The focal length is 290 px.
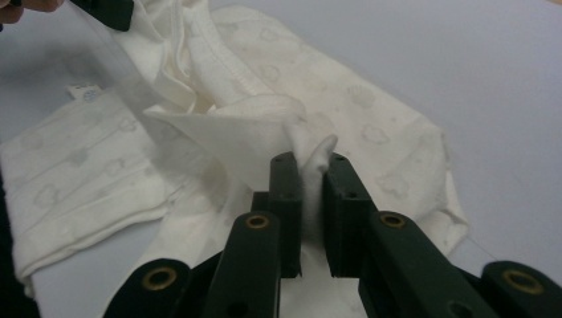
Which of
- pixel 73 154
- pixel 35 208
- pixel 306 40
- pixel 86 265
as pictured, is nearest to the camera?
pixel 86 265

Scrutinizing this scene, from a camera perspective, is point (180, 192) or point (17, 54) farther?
point (17, 54)

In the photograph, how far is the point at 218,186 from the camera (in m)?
0.181

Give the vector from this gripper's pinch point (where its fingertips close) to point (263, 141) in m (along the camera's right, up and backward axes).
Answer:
(-0.016, 0.016, -0.004)

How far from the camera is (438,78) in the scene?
0.238 m

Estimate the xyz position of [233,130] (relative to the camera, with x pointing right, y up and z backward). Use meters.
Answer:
(-0.020, 0.012, -0.123)

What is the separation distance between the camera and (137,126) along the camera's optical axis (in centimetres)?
22.2

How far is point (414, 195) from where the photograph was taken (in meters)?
0.164

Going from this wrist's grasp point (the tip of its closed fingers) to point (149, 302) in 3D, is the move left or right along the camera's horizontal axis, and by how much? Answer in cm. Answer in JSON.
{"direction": "left", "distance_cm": 3.2}

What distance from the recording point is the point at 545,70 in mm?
239

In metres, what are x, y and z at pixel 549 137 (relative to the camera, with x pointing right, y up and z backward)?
(0.186, 0.015, -0.197)

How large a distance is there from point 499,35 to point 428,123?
6.41 inches

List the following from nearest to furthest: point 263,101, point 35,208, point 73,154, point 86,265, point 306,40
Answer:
1. point 263,101
2. point 86,265
3. point 35,208
4. point 73,154
5. point 306,40

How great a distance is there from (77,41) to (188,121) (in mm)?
250

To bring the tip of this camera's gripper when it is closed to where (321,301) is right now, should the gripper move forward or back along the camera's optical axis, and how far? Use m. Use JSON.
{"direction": "forward", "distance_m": 0.025}

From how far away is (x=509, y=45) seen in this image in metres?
0.261

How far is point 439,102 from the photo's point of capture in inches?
8.67

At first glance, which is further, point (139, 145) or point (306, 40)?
point (306, 40)

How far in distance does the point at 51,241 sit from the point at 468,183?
25.7cm

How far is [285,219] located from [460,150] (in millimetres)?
167

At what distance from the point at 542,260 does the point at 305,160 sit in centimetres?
14.3

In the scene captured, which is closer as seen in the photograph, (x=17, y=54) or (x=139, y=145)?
(x=139, y=145)

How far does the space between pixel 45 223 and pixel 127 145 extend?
0.229 ft

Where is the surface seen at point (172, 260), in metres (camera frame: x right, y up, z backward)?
(-0.022, -0.021, -0.060)

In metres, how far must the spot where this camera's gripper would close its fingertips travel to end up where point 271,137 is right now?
0.021

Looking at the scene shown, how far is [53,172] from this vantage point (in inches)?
8.00

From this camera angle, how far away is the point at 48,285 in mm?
158
